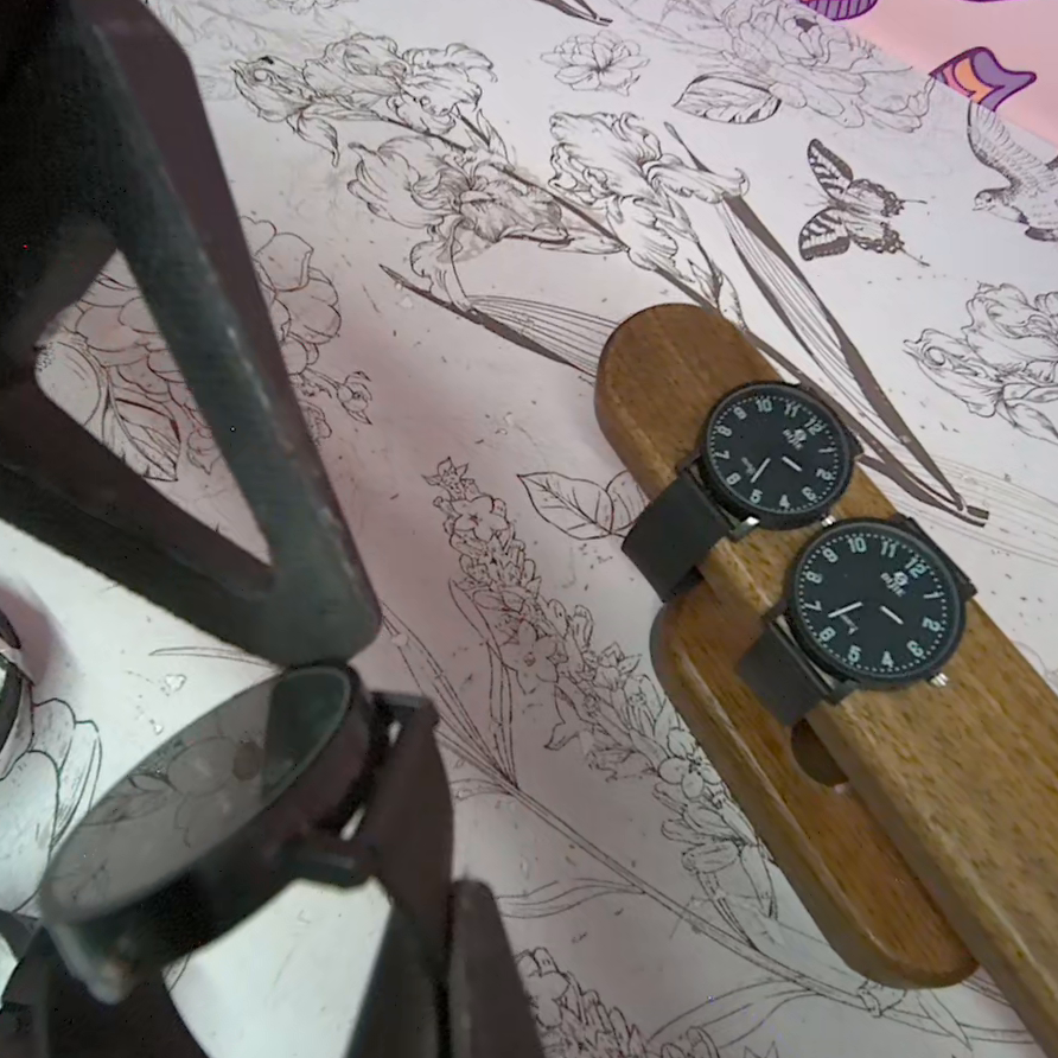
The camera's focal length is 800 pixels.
- What's your best estimate of how long the black sport watch at (866, 628) is? Use cm. Answer in JSON.
- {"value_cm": 5.8}
